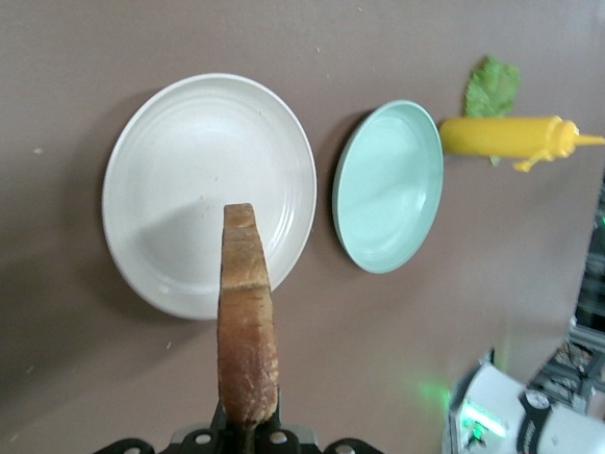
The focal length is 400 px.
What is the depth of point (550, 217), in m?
0.947
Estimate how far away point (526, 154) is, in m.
0.482
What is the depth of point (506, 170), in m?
0.726
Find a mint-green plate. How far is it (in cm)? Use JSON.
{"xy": [388, 182], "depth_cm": 50.0}
